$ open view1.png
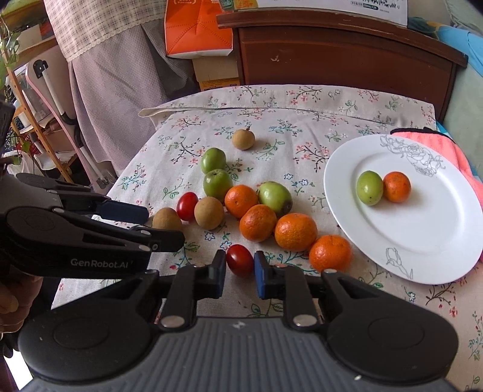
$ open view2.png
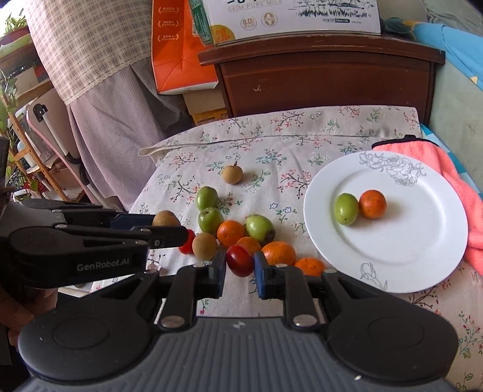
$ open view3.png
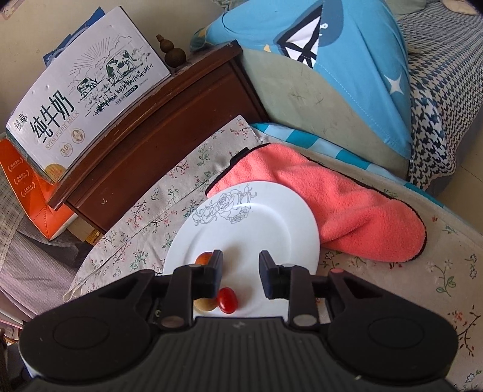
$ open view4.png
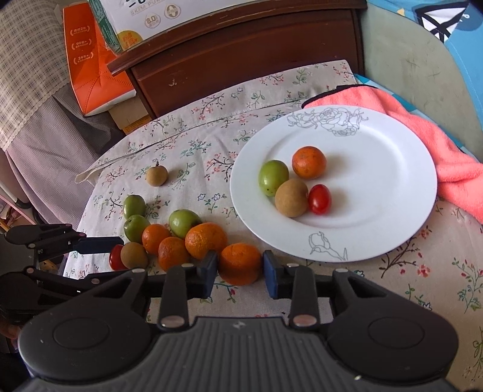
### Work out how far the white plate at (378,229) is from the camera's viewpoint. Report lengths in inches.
5.5

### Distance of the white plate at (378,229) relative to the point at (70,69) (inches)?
26.0

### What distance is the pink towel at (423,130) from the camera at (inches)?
6.8

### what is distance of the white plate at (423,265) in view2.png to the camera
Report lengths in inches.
5.9

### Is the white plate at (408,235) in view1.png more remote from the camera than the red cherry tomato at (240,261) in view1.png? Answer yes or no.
Yes.

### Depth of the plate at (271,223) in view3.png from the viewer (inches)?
9.8

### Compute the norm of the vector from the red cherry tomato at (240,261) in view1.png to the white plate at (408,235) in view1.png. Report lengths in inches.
6.1

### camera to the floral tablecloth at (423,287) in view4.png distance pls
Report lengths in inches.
4.4

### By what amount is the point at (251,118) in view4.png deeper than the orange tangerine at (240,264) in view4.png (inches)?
7.7

